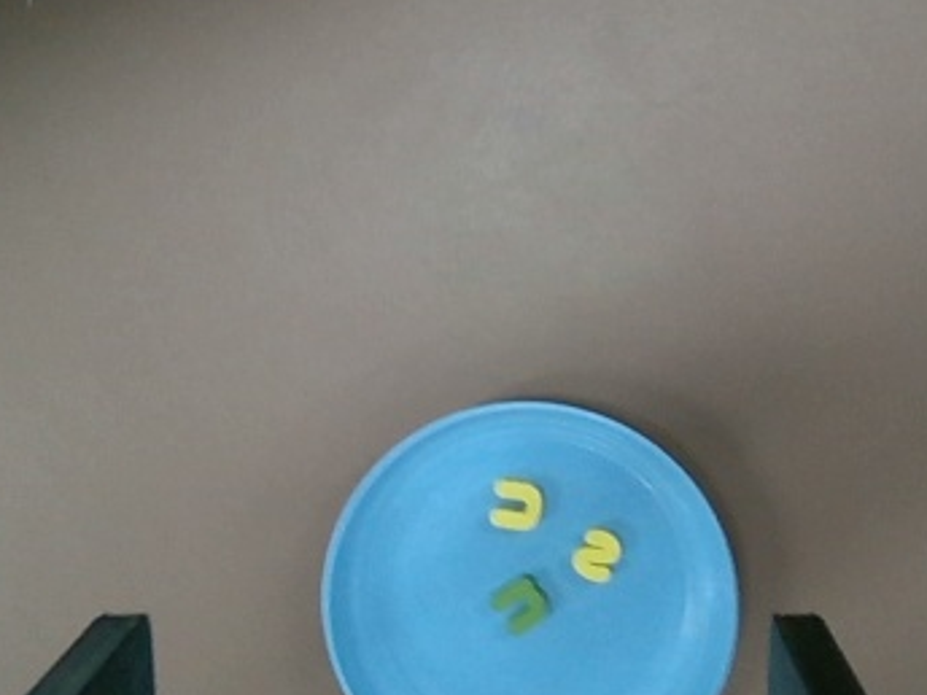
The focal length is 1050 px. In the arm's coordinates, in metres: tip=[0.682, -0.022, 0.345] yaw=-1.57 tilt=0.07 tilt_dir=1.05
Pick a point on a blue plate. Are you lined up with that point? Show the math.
Blue plate: at (532, 685)
Spot straight below the gripper: (556, 328)
Gap right in the image ~ -0.014 m
Gap up in the image ~ -0.174 m
Image right, in the arm's axes = (cos(yaw), sin(yaw)) = (cos(-1.57), sin(-1.57)) = (0.001, -1.000)
Image up, in the arm's axes = (-sin(yaw), cos(yaw)) = (1.000, 0.001)
Move = gap right * image right + gap up * image up = -0.014 * (0.001, -1.000) + (-0.174) * (1.000, 0.001) = (-0.174, 0.014) m
Target = tip + move = (0.682, -0.022) + (-0.174, 0.014) = (0.508, -0.008) m
Length of the move = sqrt((-0.174)**2 + 0.014**2) = 0.175 m
Lined up (within 0.02 m)? 0.175 >= 0.02, so no
